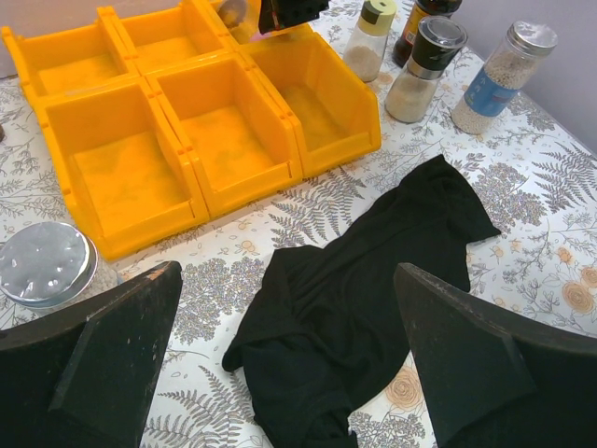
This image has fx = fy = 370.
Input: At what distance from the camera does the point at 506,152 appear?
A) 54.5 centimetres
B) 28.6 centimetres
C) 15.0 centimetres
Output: A
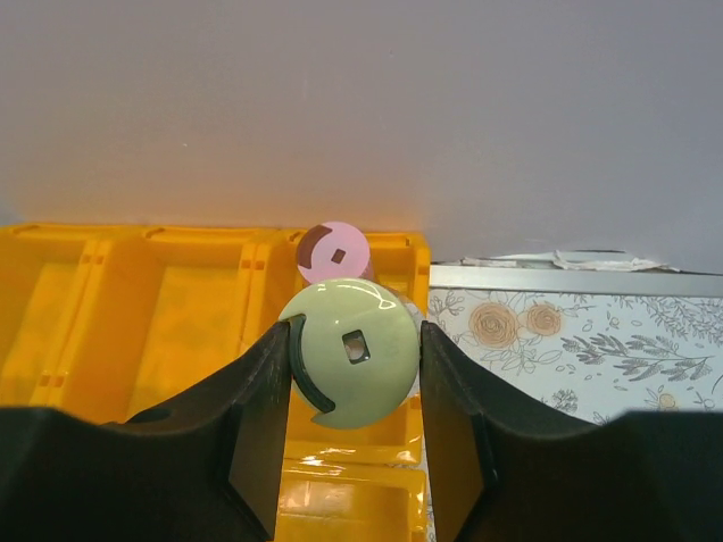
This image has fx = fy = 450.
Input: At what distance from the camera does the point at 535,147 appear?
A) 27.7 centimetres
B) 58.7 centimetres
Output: A
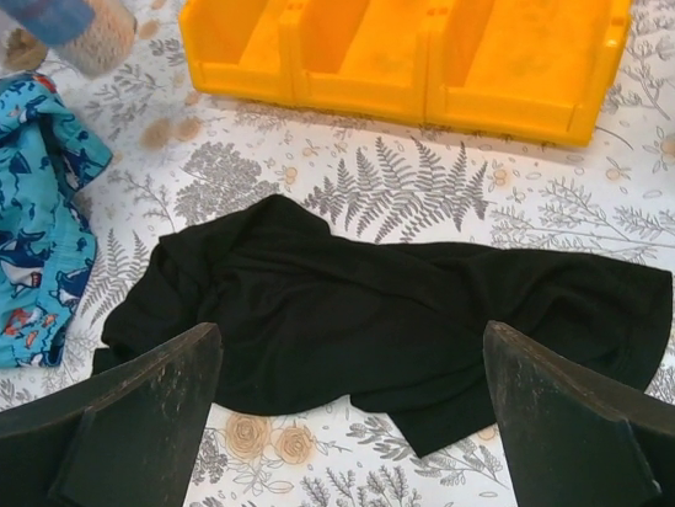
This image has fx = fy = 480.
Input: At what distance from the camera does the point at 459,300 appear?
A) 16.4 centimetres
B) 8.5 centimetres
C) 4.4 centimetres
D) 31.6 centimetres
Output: D
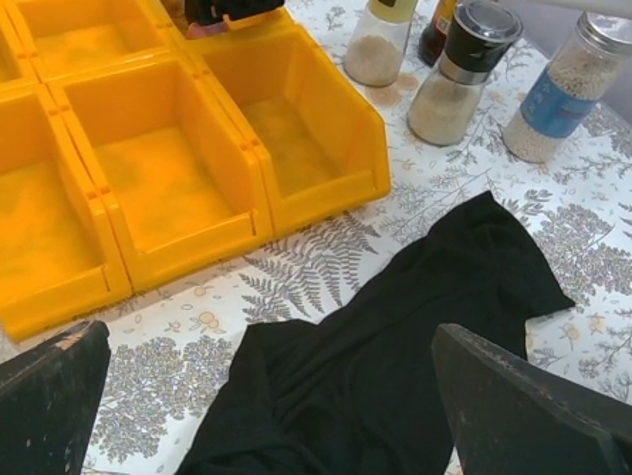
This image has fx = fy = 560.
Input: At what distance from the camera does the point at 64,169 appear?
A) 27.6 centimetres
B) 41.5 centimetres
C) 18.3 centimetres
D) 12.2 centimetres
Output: B
